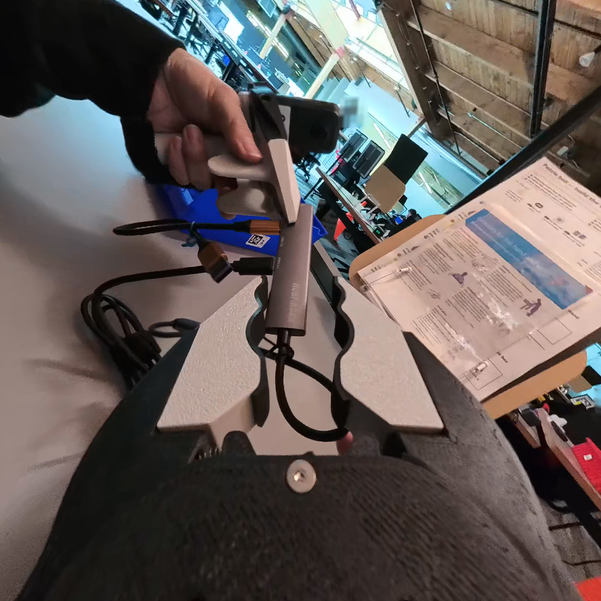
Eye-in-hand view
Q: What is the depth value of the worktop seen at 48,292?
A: 21.0 cm.
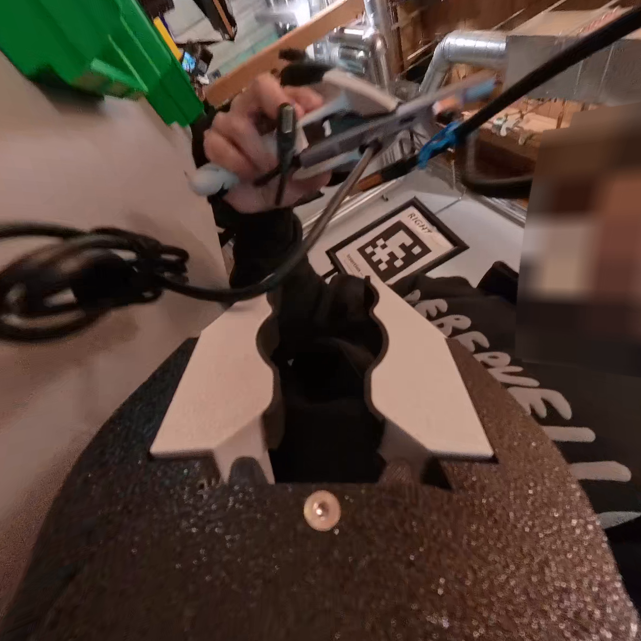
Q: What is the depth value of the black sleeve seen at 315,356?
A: 42.3 cm.
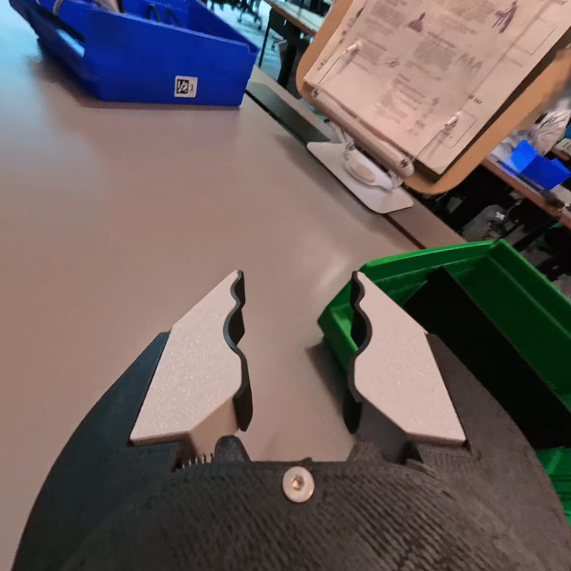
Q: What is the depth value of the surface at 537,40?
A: 34.0 cm.
